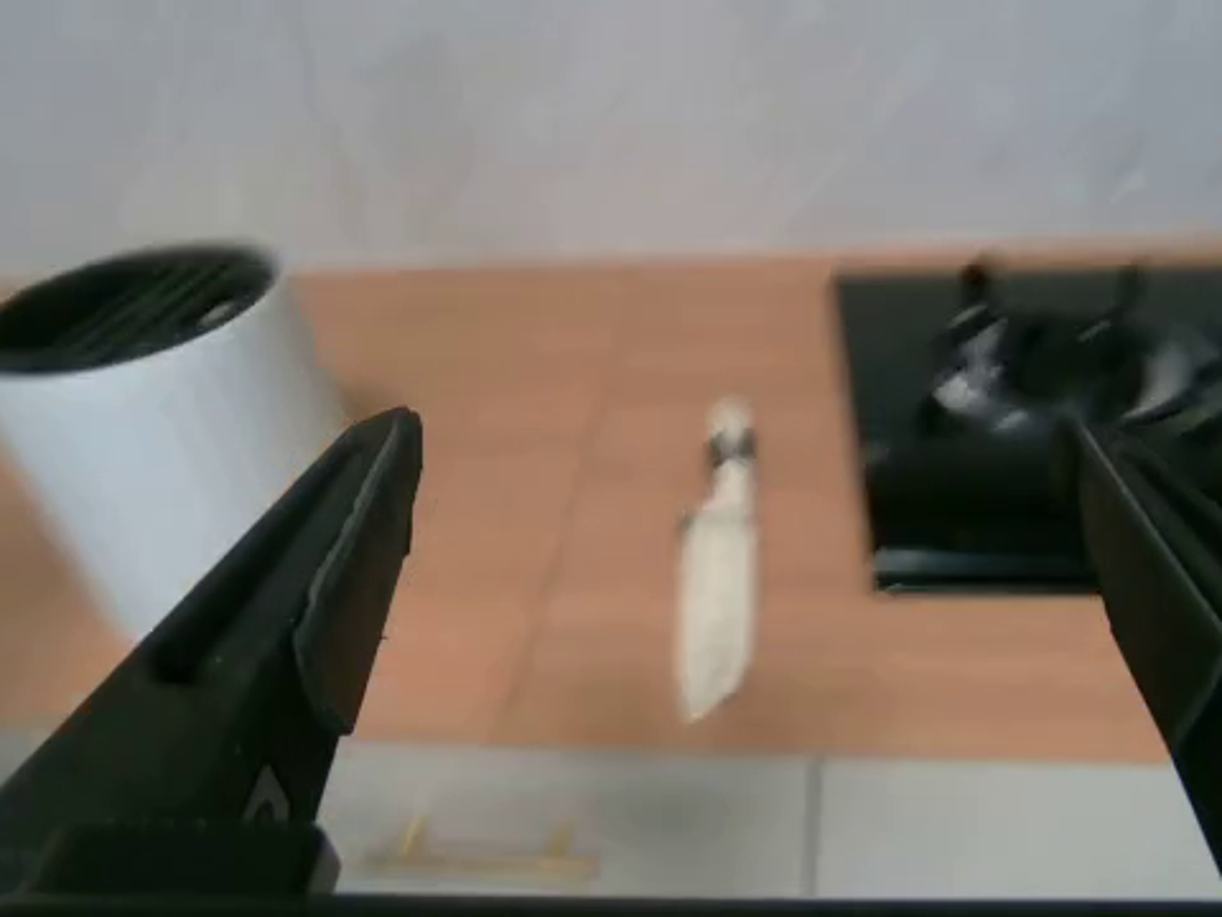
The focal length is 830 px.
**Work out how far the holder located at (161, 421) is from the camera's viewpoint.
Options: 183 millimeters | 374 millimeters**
374 millimeters

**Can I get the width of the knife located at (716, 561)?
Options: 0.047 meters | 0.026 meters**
0.047 meters

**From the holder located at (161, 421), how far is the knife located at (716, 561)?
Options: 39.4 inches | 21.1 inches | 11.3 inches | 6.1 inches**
11.3 inches

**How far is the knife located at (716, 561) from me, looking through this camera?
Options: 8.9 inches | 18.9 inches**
18.9 inches

